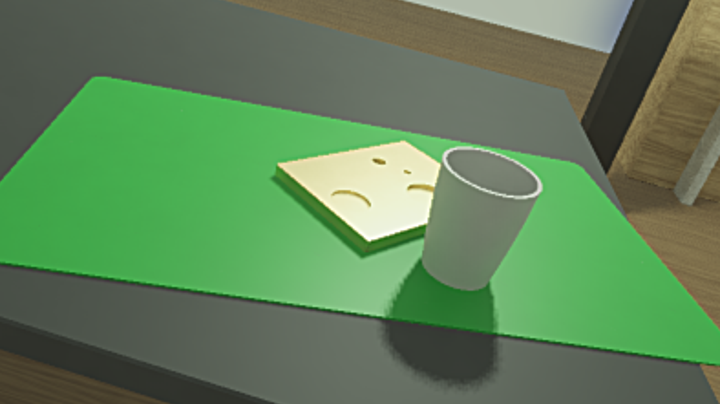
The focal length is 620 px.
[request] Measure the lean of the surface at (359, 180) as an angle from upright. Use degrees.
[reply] approximately 90 deg
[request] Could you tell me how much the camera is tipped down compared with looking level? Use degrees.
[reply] approximately 29 deg
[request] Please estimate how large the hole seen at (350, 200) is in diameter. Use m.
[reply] approximately 0.04 m
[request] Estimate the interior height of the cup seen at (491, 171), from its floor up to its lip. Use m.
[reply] approximately 0.09 m
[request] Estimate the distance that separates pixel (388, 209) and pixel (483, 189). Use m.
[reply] approximately 0.13 m
